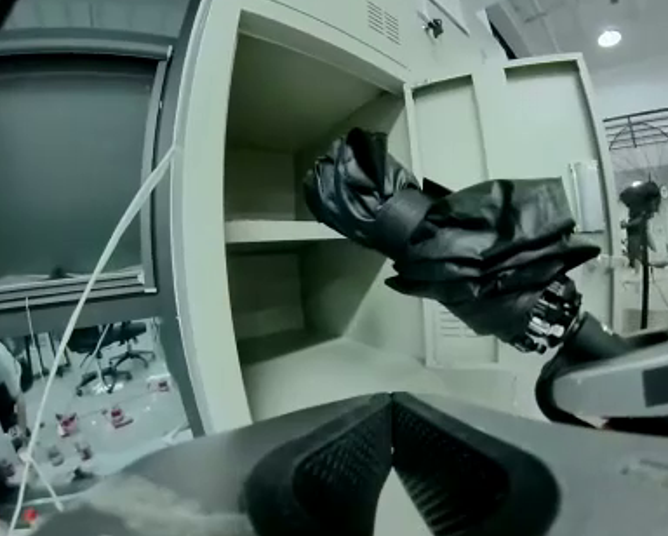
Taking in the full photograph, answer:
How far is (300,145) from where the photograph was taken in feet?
1.956

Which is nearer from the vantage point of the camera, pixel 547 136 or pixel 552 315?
pixel 552 315

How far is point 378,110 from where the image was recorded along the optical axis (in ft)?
1.304

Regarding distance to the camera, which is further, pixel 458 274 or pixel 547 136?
pixel 547 136

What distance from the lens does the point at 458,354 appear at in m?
0.328

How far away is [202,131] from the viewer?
0.189 meters

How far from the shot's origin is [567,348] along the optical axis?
0.345ft

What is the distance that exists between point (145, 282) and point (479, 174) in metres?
0.866

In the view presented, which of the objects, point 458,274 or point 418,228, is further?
point 418,228

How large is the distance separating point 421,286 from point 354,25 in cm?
35.5

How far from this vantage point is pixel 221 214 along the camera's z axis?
0.656 ft

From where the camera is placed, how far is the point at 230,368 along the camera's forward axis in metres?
0.201

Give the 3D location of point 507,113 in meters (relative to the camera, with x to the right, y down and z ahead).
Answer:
(0.212, -0.196, 0.254)

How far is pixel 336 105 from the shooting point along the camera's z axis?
1.320ft

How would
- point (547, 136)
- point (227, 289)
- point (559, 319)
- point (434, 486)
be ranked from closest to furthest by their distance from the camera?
point (434, 486) → point (559, 319) → point (227, 289) → point (547, 136)

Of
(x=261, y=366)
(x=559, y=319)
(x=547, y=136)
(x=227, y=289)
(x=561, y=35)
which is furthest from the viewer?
(x=561, y=35)

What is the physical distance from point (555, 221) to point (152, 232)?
0.898 meters

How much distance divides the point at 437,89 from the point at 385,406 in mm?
399

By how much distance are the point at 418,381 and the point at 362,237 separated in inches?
9.50

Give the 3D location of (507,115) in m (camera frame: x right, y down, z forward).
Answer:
(0.212, -0.194, 0.254)

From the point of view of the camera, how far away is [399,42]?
318 millimetres

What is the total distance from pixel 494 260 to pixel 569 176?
25.7 centimetres

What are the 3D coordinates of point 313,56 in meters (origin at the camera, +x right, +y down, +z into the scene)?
(-0.033, -0.253, 0.265)
